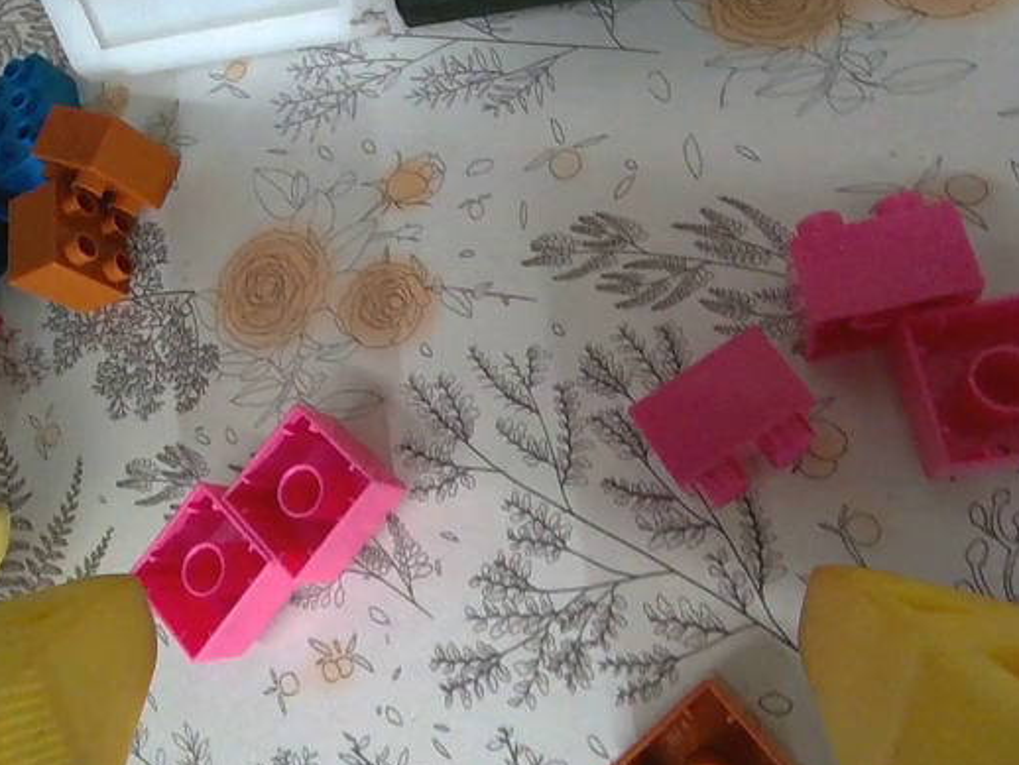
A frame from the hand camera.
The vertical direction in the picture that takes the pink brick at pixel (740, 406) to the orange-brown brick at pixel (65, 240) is up.
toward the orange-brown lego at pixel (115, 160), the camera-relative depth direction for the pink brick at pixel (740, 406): farther
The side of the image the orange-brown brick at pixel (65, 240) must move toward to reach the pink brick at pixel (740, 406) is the right.
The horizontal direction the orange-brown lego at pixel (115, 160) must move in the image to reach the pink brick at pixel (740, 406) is right.
